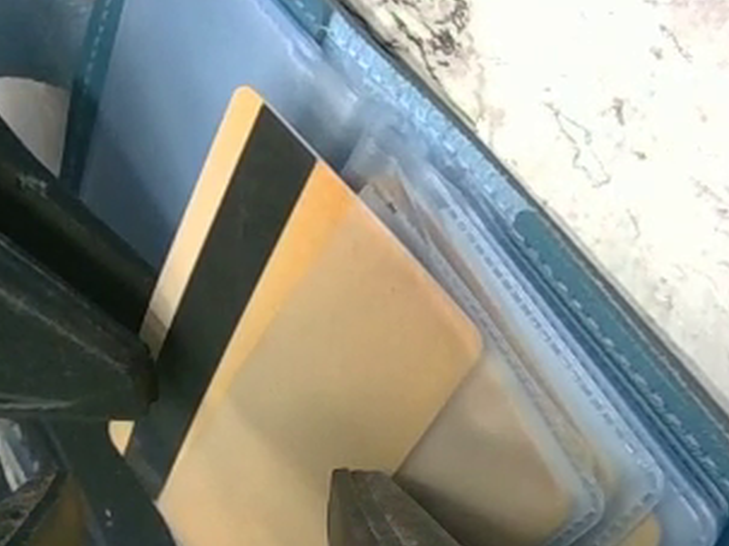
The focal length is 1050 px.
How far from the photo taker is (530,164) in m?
0.134

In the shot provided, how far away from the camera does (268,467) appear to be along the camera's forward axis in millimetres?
166

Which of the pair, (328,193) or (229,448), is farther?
(229,448)

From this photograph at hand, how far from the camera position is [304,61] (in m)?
0.158

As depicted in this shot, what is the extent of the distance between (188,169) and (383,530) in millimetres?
89

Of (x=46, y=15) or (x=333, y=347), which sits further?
(x=46, y=15)

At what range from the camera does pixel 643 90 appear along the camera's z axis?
0.121 meters

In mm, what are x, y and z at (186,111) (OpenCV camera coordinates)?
(-31, -28, 181)

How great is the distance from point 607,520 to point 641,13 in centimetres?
5.7

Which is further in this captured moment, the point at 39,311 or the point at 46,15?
the point at 46,15

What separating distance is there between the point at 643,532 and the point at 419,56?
0.227 ft

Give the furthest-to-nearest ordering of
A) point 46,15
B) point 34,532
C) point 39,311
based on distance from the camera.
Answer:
point 46,15 → point 39,311 → point 34,532

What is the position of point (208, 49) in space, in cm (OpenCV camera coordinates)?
(-2.6, -3.7, 17.4)

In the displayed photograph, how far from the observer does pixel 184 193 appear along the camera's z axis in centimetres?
18.7

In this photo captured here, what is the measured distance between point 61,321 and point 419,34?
70mm

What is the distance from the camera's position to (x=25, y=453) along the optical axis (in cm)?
28.6

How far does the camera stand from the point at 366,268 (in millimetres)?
145

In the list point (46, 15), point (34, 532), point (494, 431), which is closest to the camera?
point (34, 532)

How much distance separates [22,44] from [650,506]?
184mm

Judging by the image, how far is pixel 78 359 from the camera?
165mm

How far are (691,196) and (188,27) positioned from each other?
0.094m

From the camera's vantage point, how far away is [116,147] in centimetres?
20.2

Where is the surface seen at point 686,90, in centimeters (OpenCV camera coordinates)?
(3.4, -1.9, 11.7)
